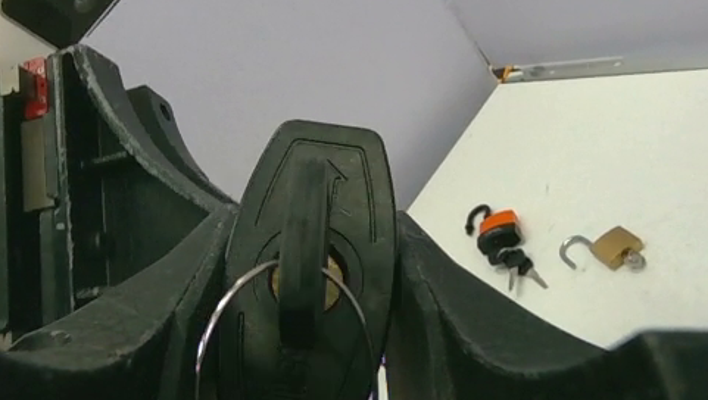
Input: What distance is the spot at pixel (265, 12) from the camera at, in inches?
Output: 30.3 inches
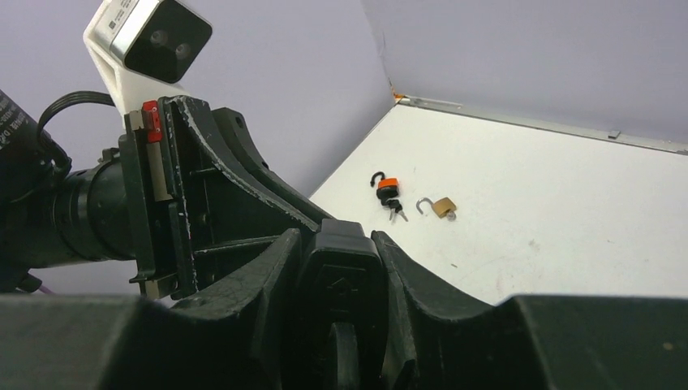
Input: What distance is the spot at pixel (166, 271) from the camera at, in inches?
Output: 6.3 inches
